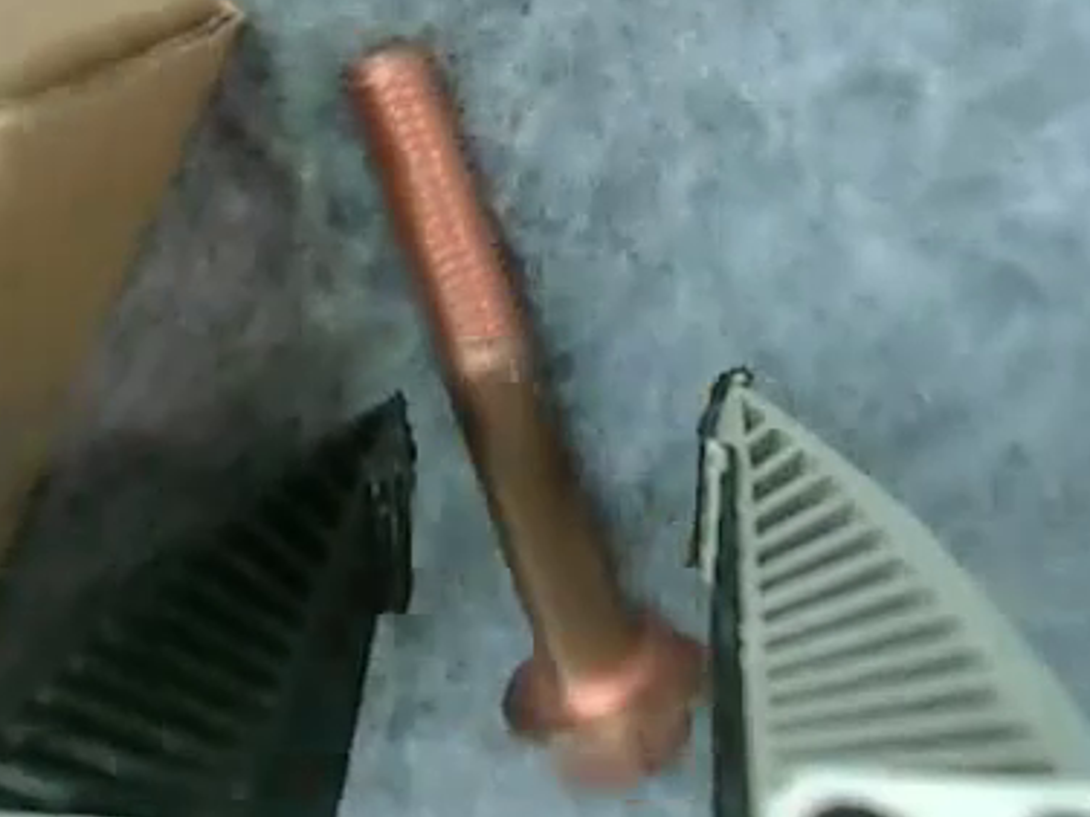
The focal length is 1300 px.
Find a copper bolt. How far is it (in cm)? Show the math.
Position in the image: (462, 276)
Edge pixels: (377, 180), (646, 774)
Size in the image = √((646 − 377)² + (774 − 180)²) = 652 px
True size ≈ 7.5 cm
Depth = focal length × true size ÷ size in the image = 1300 × 7.5 ÷ 652 = 15.0 cm
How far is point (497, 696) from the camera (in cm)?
16.4
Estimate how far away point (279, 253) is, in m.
0.154
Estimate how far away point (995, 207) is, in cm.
14.4
